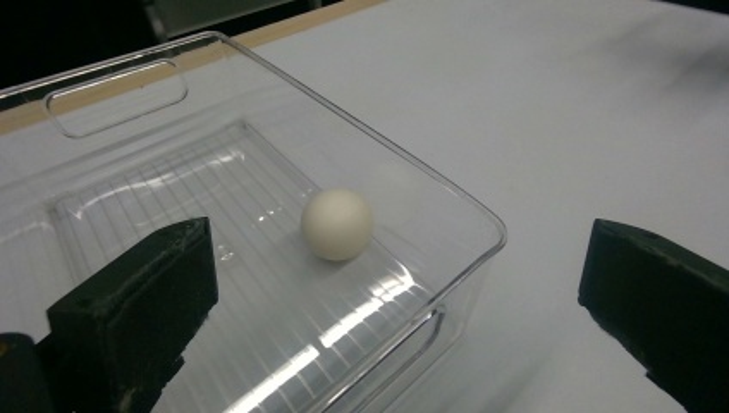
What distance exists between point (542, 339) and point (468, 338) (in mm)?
38

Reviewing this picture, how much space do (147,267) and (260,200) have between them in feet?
0.66

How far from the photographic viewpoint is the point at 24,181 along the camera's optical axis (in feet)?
0.89

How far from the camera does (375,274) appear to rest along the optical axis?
0.721 feet

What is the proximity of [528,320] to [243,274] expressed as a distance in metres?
0.16

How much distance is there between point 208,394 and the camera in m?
0.17

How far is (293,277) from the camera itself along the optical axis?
0.22m

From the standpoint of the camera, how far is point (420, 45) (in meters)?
0.43

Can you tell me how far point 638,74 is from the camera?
0.38 m

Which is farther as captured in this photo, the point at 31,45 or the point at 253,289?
the point at 31,45

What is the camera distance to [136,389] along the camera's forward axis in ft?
0.20

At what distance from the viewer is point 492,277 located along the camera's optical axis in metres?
0.22

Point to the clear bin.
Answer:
(447, 183)

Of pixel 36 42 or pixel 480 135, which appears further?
pixel 36 42

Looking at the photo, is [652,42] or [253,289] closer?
[253,289]

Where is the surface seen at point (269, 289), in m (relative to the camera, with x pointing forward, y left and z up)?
(0.213, 0.055, -0.047)

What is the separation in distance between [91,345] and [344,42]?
440 mm

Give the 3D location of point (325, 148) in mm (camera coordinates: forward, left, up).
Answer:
(241, 25, 37)
